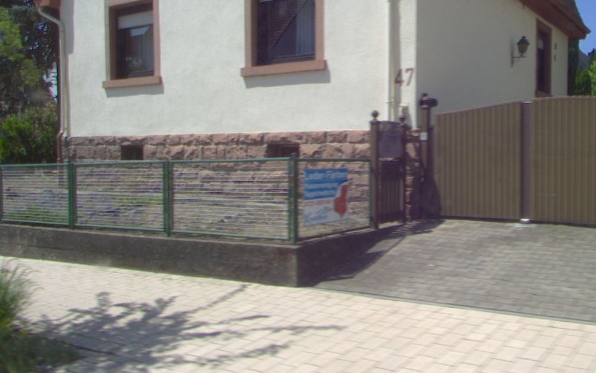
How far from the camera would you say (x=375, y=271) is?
610 centimetres

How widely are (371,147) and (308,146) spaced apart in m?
1.21

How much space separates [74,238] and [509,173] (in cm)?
599

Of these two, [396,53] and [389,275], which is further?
[396,53]

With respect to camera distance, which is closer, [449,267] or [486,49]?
[449,267]

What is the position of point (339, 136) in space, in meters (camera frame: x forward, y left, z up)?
(8.80, -0.66, 0.73)

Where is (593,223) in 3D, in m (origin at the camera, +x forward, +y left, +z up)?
(6.50, -3.59, -0.44)

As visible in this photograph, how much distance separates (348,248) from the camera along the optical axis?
6.69 metres

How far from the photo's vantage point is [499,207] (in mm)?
7260

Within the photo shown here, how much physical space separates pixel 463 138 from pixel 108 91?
7987mm

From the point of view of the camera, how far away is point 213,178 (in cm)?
1062

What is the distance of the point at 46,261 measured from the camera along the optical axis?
8.68 meters

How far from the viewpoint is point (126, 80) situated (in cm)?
1208

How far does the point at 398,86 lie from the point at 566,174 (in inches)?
105

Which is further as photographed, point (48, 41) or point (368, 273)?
point (48, 41)

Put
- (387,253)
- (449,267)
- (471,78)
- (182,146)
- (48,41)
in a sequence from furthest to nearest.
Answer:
(48,41)
(182,146)
(471,78)
(387,253)
(449,267)

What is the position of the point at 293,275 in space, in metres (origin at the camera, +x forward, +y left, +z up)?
(6.00, 0.03, -0.89)

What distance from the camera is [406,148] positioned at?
781 centimetres

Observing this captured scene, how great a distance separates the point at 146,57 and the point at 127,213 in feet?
14.2

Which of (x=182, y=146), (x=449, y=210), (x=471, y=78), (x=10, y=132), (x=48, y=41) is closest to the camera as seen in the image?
(x=449, y=210)

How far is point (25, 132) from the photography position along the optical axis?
86.3 ft

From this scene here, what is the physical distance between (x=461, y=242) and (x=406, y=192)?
1.39m

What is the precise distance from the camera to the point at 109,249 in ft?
26.2
